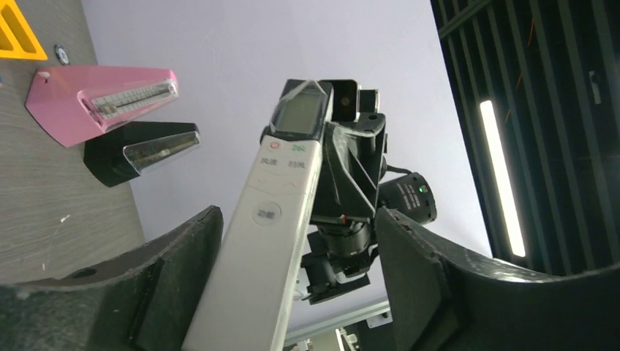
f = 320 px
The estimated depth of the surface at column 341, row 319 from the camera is 88.2 centimeters.
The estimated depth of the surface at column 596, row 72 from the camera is 161.5 centimeters.
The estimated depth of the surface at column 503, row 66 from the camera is 203.0 centimeters.
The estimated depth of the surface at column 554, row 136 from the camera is 193.0 centimeters.
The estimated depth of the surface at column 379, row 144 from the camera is 25.7 centimeters.
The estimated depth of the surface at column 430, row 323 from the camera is 9.3 centimeters.
